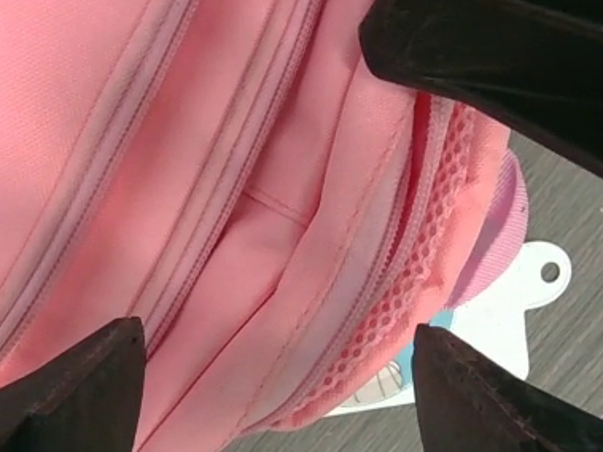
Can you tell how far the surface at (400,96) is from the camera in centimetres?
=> 16.3
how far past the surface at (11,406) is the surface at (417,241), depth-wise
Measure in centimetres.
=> 8.0
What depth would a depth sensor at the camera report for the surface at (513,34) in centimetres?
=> 11.9
